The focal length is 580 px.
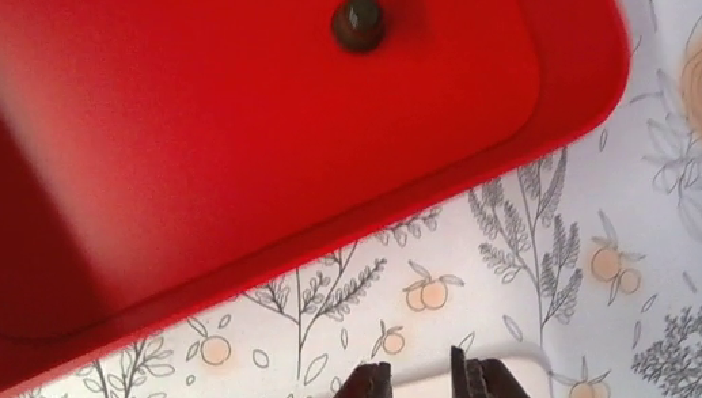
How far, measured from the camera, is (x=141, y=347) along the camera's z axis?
18.5 cm

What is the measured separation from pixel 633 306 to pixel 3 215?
0.199 m

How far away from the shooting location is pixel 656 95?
0.186 meters

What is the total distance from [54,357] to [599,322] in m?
0.168

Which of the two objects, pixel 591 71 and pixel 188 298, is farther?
pixel 188 298

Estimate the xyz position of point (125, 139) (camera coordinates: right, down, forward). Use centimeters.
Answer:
(-6.4, -1.7, 17.7)

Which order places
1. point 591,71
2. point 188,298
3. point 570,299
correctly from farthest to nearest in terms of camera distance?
1. point 570,299
2. point 188,298
3. point 591,71

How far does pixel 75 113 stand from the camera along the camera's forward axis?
0.175 metres

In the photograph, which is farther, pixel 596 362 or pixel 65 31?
pixel 596 362

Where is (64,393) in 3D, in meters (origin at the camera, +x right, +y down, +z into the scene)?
(-0.084, 0.057, 0.185)

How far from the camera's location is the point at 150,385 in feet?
0.610

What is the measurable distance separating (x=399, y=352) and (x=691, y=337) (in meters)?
0.106

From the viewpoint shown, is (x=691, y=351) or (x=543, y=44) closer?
(x=543, y=44)

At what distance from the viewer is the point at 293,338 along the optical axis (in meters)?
0.187

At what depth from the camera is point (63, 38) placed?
0.567 ft

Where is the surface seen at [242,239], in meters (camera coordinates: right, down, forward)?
(-0.032, 0.012, 0.181)

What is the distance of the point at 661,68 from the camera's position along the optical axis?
18.5 centimetres

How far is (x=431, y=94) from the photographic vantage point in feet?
0.585

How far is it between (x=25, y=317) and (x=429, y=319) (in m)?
0.120

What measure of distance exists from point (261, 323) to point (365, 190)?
52mm

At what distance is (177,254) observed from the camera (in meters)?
0.180

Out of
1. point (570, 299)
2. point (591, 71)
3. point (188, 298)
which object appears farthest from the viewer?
point (570, 299)

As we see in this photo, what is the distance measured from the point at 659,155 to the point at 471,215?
0.069 metres
